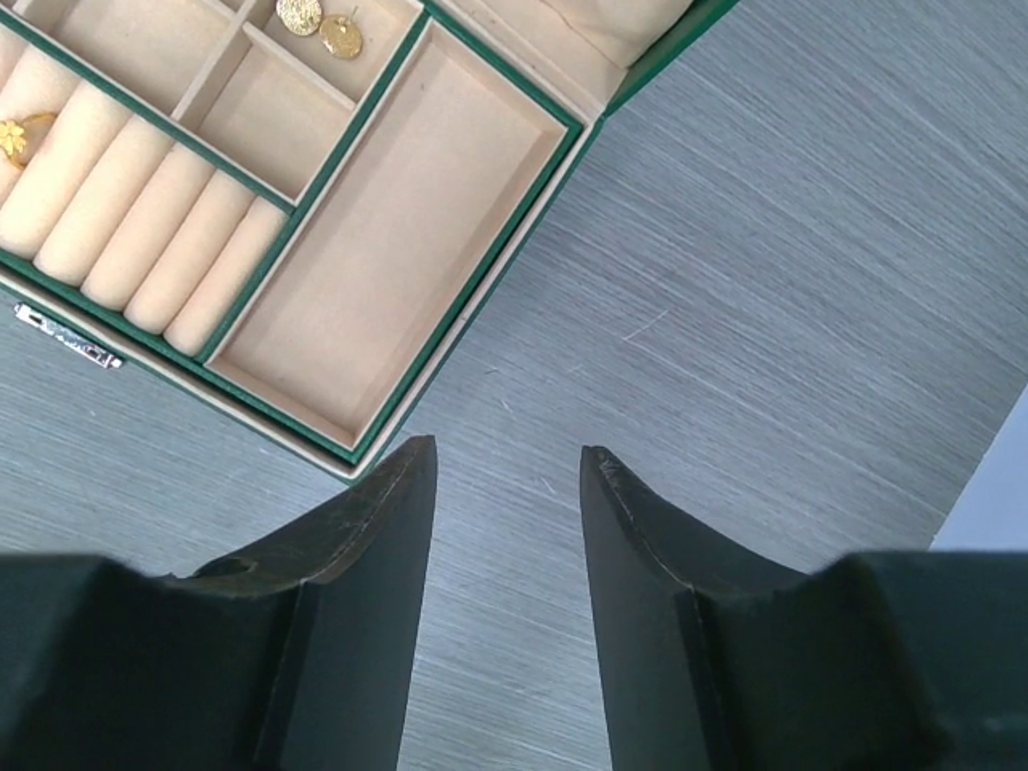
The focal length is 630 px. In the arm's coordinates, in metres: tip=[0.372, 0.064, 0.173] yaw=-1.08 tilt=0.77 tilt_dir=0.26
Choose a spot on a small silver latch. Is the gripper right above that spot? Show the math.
Small silver latch: at (26, 314)
Spot straight below the gripper: (440, 379)
Error right in the image ~ -0.145 m
Error up in the image ~ 0.032 m
Image right, in the arm's axes = (cos(yaw), sin(yaw)) = (cos(-1.08), sin(-1.08)) = (0.471, -0.882)
Image up, in the arm's axes = (-sin(yaw), cos(yaw)) = (0.882, 0.471)
Move = error right * image right + error up * image up = -0.145 * (0.471, -0.882) + 0.032 * (0.882, 0.471) = (-0.040, 0.143) m
New position = tip + move = (0.372, 0.064) + (-0.040, 0.143) = (0.332, 0.207) m
Distance to move = sqrt((-0.040)**2 + 0.143**2) = 0.148 m
Lined up (within 0.02 m)? 0.148 >= 0.02, so no
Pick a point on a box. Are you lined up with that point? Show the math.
Box: at (269, 220)
Spot straight below the gripper: (440, 379)
Error right in the image ~ -0.066 m
Error up in the image ~ 0.065 m
Image right, in the arm's axes = (cos(yaw), sin(yaw)) = (cos(-1.08), sin(-1.08)) = (0.471, -0.882)
Image up, in the arm's axes = (-sin(yaw), cos(yaw)) = (0.882, 0.471)
Move = error right * image right + error up * image up = -0.066 * (0.471, -0.882) + 0.065 * (0.882, 0.471) = (0.026, 0.089) m
New position = tip + move = (0.372, 0.064) + (0.026, 0.089) = (0.398, 0.153) m
Distance to move = sqrt(0.026**2 + 0.089**2) = 0.093 m
Lined up (within 0.02 m)? 0.093 >= 0.02, so no
